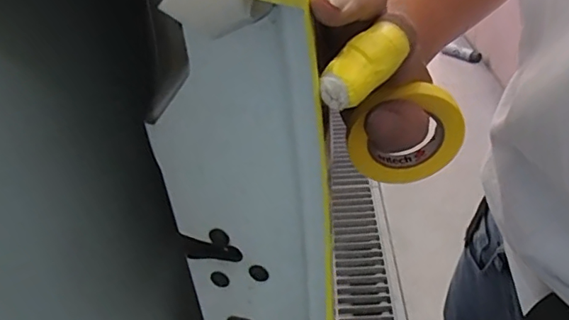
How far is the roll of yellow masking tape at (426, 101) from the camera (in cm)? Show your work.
Endpoints: (346, 132), (465, 132)
True size ≈ 6.6 cm
Apparent size = 465 − 346 = 119 px
Focal length ≈ 520 px
Depth = focal length × true size ÷ apparent size = 520 × 6.6 ÷ 119 = 28.8 cm
